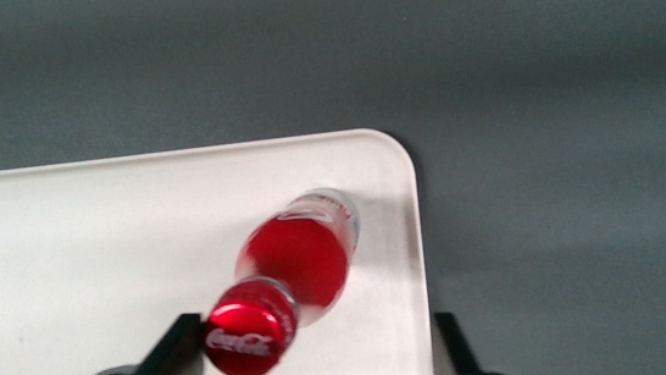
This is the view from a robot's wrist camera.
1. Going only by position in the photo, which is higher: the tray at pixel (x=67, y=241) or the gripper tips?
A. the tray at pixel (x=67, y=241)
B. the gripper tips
A
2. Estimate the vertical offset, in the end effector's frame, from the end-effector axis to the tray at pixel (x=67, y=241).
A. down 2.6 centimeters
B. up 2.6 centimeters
A
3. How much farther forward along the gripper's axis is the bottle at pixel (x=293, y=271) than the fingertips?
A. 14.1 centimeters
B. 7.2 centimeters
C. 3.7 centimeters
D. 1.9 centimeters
C
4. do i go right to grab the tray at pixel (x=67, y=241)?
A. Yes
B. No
B
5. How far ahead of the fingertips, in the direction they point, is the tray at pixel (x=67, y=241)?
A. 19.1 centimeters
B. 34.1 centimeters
A
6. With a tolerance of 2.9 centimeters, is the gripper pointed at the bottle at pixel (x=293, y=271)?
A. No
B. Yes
B
